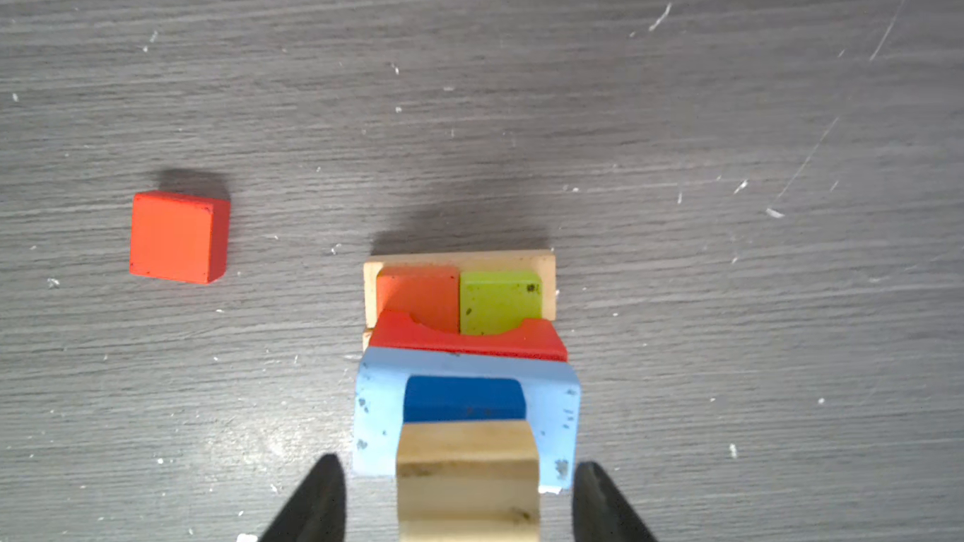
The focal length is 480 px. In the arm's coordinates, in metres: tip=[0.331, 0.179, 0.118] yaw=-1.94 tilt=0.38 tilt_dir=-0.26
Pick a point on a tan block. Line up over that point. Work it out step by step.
Tan block: at (469, 508)
Spot straight below the gripper: (463, 460)
Error right in the image ~ 0.001 m
Error up in the image ~ -0.009 m
Image right, in the arm's axes = (cos(yaw), sin(yaw)) = (cos(-1.94), sin(-1.94)) = (-0.361, -0.933)
Image up, in the arm's axes = (-sin(yaw), cos(yaw)) = (0.933, -0.361)
Move = error right * image right + error up * image up = 0.001 * (-0.361, -0.933) + (-0.009) * (0.933, -0.361) = (-0.009, 0.002) m
Goal = tip + move = (0.331, 0.179) + (-0.009, 0.002) = (0.322, 0.181) m
Distance to move = sqrt((-0.009)**2 + 0.002**2) = 0.009 m
Lined up before the move (within 0.02 m)? 0.009 < 0.02, so yes
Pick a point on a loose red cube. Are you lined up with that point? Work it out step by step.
Loose red cube: at (179, 236)
Spot straight below the gripper: (463, 460)
Error right in the image ~ -0.111 m
Error up in the image ~ 0.034 m
Image right, in the arm's axes = (cos(yaw), sin(yaw)) = (cos(-1.94), sin(-1.94)) = (-0.361, -0.933)
Image up, in the arm's axes = (-sin(yaw), cos(yaw)) = (0.933, -0.361)
Move = error right * image right + error up * image up = -0.111 * (-0.361, -0.933) + 0.034 * (0.933, -0.361) = (0.072, 0.091) m
Goal = tip + move = (0.331, 0.179) + (0.072, 0.091) = (0.403, 0.270) m
Distance to move = sqrt(0.072**2 + 0.091**2) = 0.116 m
Lined up (within 0.02 m)? 0.116 >= 0.02, so no
